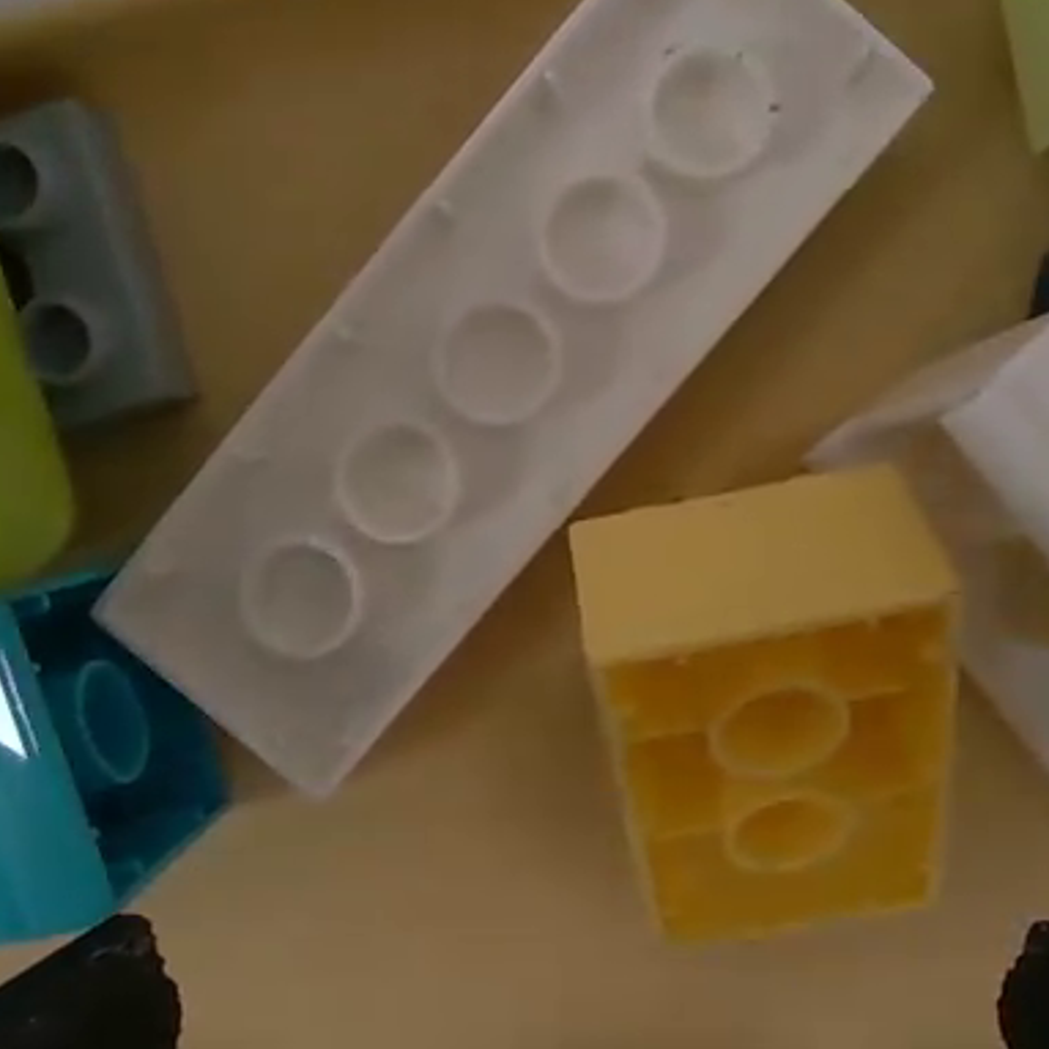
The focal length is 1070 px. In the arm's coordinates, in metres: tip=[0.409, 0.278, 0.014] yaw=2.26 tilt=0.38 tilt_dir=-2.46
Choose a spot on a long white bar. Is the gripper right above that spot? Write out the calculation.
Long white bar: at (519, 351)
Going straight down, the gripper lands at: (583, 858)
Gap right in the image ~ -0.006 m
Gap up in the image ~ 0.058 m
Image right, in the arm's axes = (cos(yaw), sin(yaw)) = (cos(2.26), sin(2.26)) = (-0.636, 0.772)
Image up, in the arm's axes = (-sin(yaw), cos(yaw)) = (-0.772, -0.636)
Move = gap right * image right + gap up * image up = -0.006 * (-0.636, 0.772) + 0.058 * (-0.772, -0.636) = (-0.041, -0.042) m
Goal = tip + move = (0.409, 0.278) + (-0.041, -0.042) = (0.368, 0.236) m
Distance to move = sqrt((-0.041)**2 + (-0.042)**2) = 0.059 m
Lined up (within 0.02 m)? 0.059 >= 0.02, so no
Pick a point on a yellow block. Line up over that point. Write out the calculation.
Yellow block: at (781, 773)
Going straight down, the gripper lands at: (583, 858)
Gap right in the image ~ 0.020 m
Gap up in the image ~ 0.016 m
Image right, in the arm's axes = (cos(yaw), sin(yaw)) = (cos(2.26), sin(2.26)) = (-0.636, 0.772)
Image up, in the arm's axes = (-sin(yaw), cos(yaw)) = (-0.772, -0.636)
Move = gap right * image right + gap up * image up = 0.020 * (-0.636, 0.772) + 0.016 * (-0.772, -0.636) = (-0.025, 0.005) m
Goal = tip + move = (0.409, 0.278) + (-0.025, 0.005) = (0.384, 0.283) m
Distance to move = sqrt((-0.025)**2 + 0.005**2) = 0.025 m
Lined up to begin with (within 0.02 m)? 0.025 >= 0.02, so no
